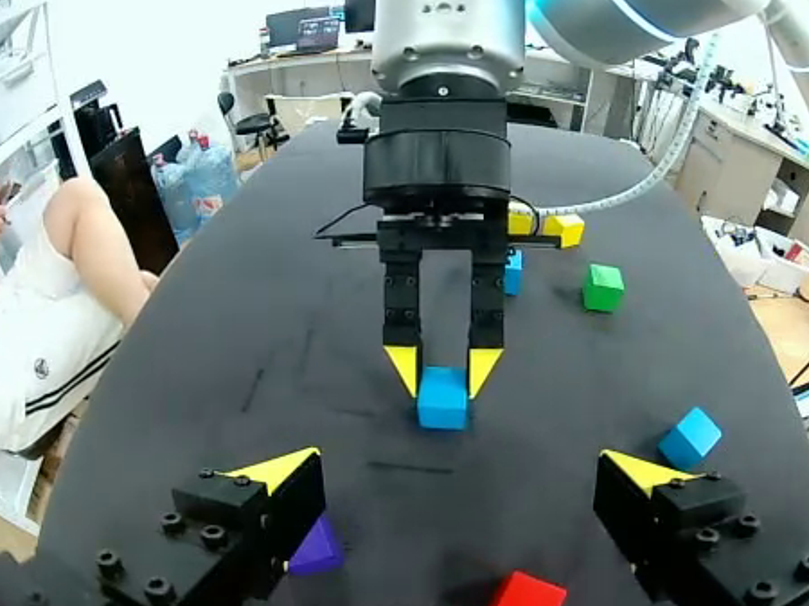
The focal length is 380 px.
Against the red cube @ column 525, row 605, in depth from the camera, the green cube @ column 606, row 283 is farther.
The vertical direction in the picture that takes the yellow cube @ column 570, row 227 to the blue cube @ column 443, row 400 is down.
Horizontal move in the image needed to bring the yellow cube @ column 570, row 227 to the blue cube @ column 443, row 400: left.
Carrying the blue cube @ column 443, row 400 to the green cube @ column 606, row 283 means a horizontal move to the right in the frame.
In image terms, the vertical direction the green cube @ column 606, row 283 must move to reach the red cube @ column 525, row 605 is down.
